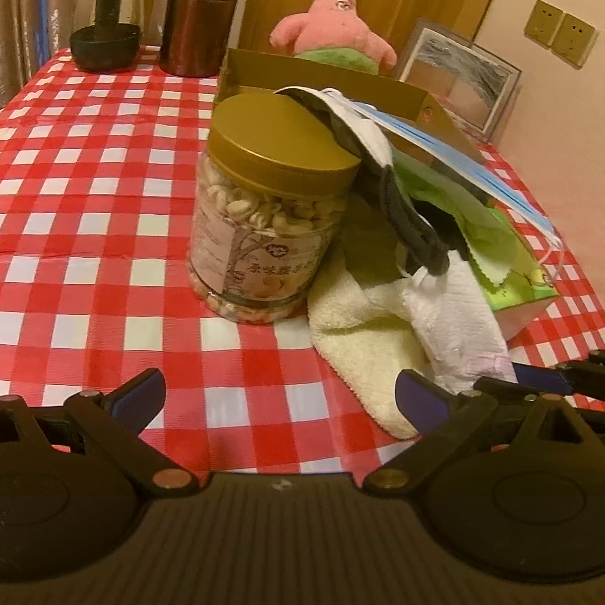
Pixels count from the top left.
The z-distance from the camera to the brown canister at pixel (201,7) is 43.1 centimeters.
The straight-line distance between the cardboard box at pixel (247,70) and the brown canister at pixel (201,7) is 12.9 centimeters.
The nut jar at pixel (275,175) has a depth from the camera of 18.1 centimeters.
The true width of the nut jar at pixel (275,175) is 8.8 centimeters.
